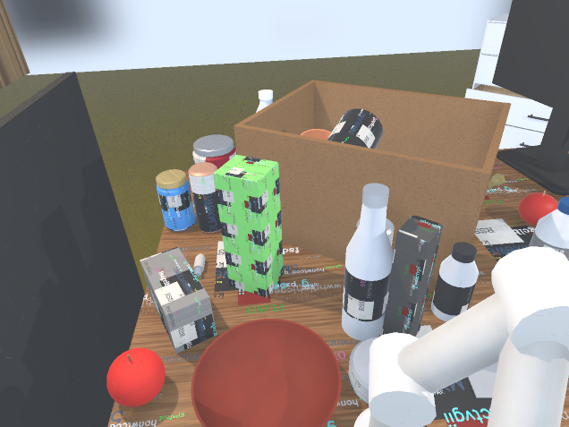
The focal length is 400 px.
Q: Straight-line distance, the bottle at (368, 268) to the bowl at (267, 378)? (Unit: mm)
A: approx. 195 mm
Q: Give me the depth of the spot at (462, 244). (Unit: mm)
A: approx. 555 mm
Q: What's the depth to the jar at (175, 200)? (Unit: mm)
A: approx. 763 mm
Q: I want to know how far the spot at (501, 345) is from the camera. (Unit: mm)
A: approx. 296 mm
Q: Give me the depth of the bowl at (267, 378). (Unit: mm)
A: approx. 523 mm
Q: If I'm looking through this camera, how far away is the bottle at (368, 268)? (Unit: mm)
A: approx. 497 mm
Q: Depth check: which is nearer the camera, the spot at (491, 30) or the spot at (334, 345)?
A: the spot at (334, 345)
